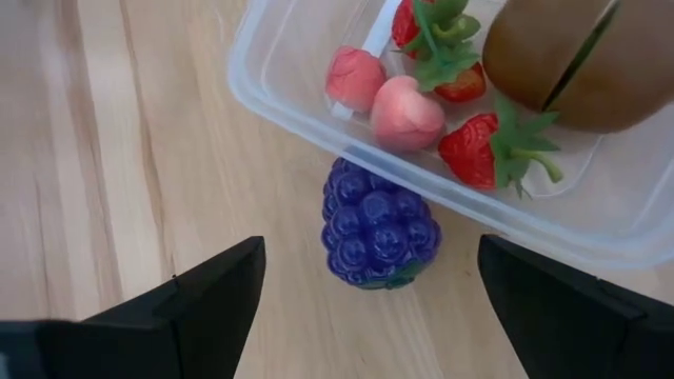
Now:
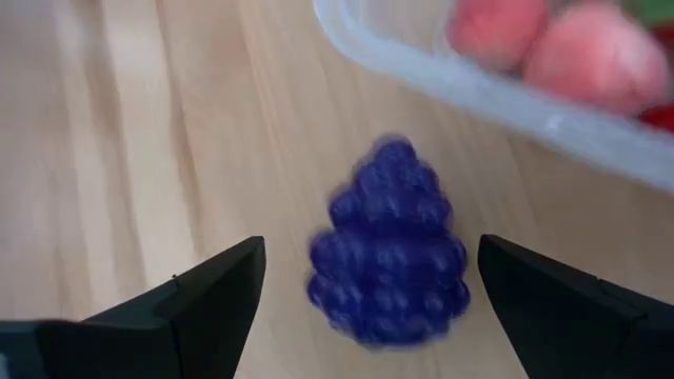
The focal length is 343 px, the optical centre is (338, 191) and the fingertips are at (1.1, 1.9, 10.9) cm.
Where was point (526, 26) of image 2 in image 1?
[364, 87]
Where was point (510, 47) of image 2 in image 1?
[359, 100]
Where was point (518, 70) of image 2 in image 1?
[367, 114]
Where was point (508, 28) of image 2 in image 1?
[355, 88]
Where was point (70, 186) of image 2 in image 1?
[54, 196]
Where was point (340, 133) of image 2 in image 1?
[267, 162]
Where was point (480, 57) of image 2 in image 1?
[344, 105]
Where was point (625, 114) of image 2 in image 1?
[413, 144]
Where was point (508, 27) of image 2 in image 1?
[355, 88]
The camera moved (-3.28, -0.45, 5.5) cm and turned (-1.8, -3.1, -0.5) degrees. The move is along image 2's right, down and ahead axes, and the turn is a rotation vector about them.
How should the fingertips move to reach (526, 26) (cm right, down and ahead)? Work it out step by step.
Same point in image 1: (364, 87)
Lens distortion: small
Without the rotation = (364, 87) rotated by (1.8, 3.1, 0.5) degrees = (384, 75)
Disparity in x = 384 - 526 = -142 px
Pixels from centre = 384 - 338 = 46 px
Depth = (focal length × move right - pixels from centre × move ahead) / disparity = (343 × (-3.28) - 46 × 5.5) / (-142) = (-1125.04 - 253) / (-142) = -1378.04 / (-142) = 9.7 cm
Right of the camera = (x - centre x) × depth / focal length = (526 - 338) × 9.7 / 343 = 5.3 cm
Down from the camera = (y - centre y) × depth / focal length = (26 - 191) × 9.7 / 343 = -4.7 cm
From the fingertips = (right, down, depth) - fingertips = (5.3, -4.7, 9.7) - (1.1, 1.9, 10.9) = (4.2, -6.6, -1.2) cm
Would closing now pinch that exact spot? no
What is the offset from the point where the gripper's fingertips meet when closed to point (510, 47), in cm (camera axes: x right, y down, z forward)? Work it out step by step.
Same point in image 1: (359, 100)
Lens distortion: small
Without the rotation = (359, 100) rotated by (1.8, 3.1, 0.5) degrees = (379, 88)
Disparity in x = 379 - 510 = -131 px
Pixels from centre = 379 - 338 = 41 px
Depth = (focal length × move right - pixels from centre × move ahead) / disparity = (343 × (-3.28) - 41 × 5.5) / (-131) = (-1125.04 - 225.5) / (-131) = -1350.54 / (-131) = 10.3 cm
Right of the camera = (x - centre x) × depth / focal length = (510 - 338) × 10.3 / 343 = 5.2 cm
Down from the camera = (y - centre y) × depth / focal length = (47 - 191) × 10.3 / 343 = -4.3 cm
From the fingertips = (right, down, depth) - fingertips = (5.2, -4.3, 10.3) - (1.1, 1.9, 10.9) = (4.1, -6.2, -0.6) cm
Would closing now pinch that exact spot? no
